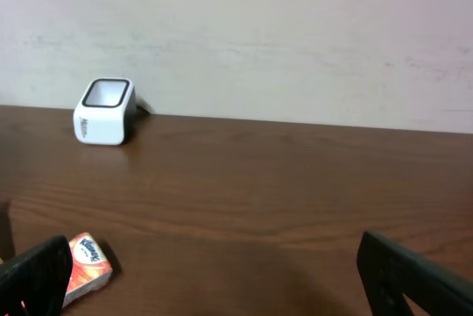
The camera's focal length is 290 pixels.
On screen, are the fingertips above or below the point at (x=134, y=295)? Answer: above
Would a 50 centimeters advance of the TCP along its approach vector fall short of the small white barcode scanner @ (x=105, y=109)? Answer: no
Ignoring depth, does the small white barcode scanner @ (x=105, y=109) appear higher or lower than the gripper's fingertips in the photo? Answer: higher
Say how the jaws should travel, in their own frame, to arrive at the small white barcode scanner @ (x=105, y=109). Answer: left: 177 millimeters, down: 54 millimeters and forward: 393 millimeters
